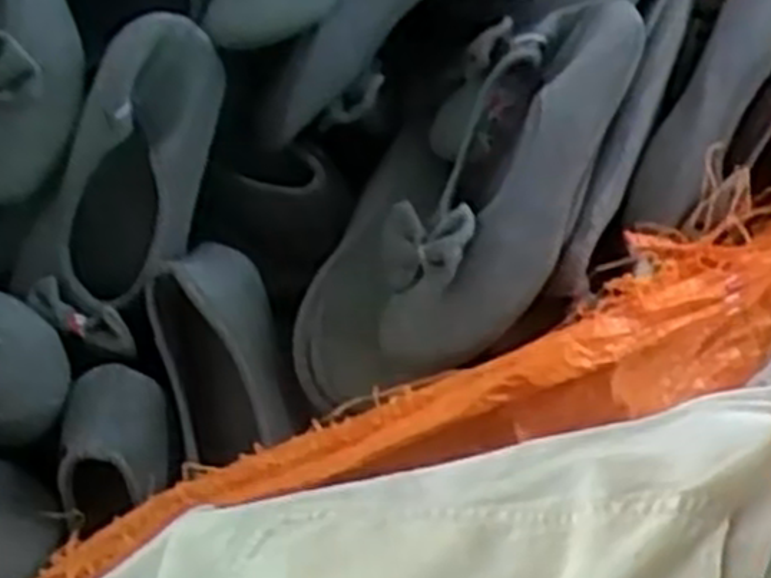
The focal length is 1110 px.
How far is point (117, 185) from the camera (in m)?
0.644
